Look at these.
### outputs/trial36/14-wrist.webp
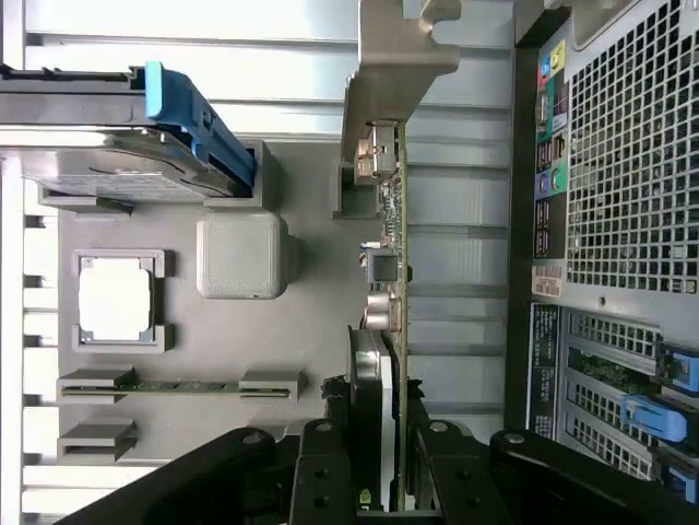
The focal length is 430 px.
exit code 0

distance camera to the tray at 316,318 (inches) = 11
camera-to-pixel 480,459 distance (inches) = 4
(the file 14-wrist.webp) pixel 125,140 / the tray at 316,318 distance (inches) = 7
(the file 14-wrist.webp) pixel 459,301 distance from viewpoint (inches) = 11
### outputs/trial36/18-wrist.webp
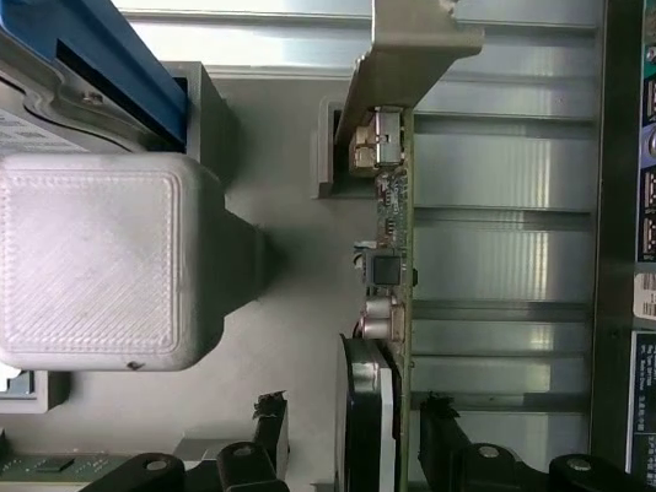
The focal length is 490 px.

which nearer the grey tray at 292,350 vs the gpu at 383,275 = gpu
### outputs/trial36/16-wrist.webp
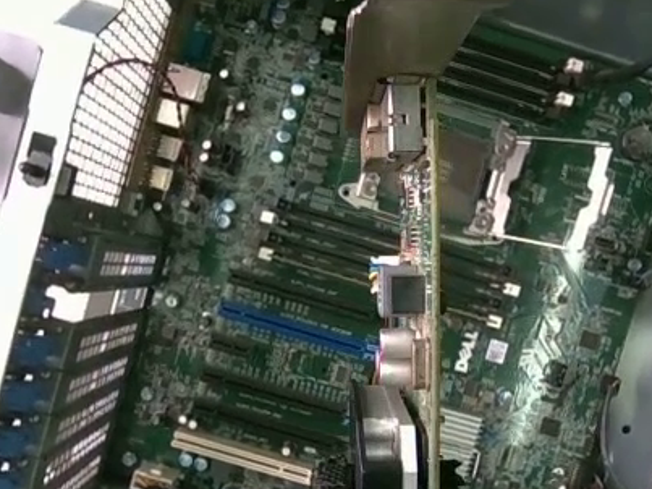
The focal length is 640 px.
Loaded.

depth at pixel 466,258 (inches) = 15
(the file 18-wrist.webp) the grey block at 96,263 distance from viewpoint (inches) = 2
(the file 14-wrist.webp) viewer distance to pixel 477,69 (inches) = 11
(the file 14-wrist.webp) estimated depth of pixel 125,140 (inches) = 5
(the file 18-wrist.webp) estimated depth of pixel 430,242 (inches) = 8
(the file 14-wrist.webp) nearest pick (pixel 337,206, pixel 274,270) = pixel 274,270
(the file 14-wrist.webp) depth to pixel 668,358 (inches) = 6
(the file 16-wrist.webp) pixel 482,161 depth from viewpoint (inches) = 15
